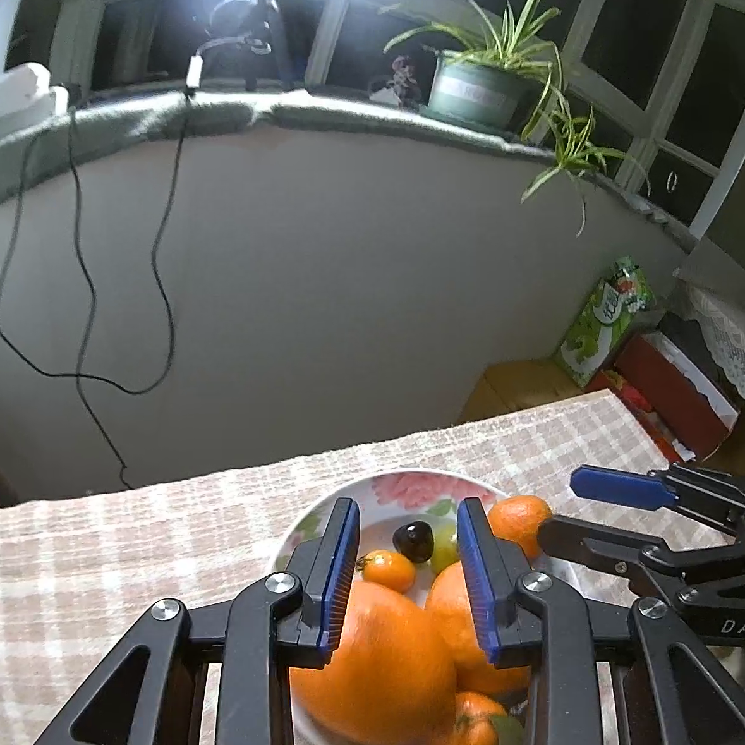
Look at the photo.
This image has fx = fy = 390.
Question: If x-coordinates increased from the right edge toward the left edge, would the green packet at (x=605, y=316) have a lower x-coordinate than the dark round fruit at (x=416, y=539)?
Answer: yes

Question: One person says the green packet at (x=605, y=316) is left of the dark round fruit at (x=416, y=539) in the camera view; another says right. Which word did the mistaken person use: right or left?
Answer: left

